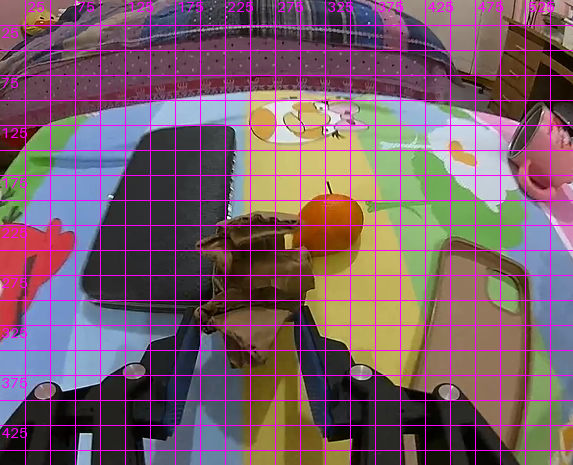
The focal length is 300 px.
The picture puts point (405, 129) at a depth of 26.5 cm.
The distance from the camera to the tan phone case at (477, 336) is 13.7 cm.
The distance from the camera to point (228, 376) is 12.4 cm.
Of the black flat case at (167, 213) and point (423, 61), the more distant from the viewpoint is point (423, 61).
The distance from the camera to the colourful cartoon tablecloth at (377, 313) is 15.0 cm.
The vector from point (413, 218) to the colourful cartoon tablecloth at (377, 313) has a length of 7.9 cm.
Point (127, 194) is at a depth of 17.4 cm.
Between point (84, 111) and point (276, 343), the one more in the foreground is point (276, 343).
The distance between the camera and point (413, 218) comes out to 19.6 cm.
